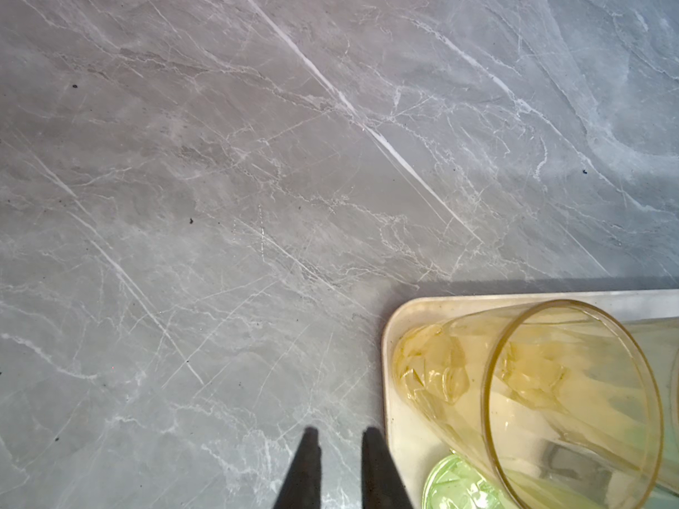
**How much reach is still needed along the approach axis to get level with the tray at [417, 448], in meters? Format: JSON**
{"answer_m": 0.115}

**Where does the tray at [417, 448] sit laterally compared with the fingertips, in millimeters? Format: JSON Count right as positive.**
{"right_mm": 56}

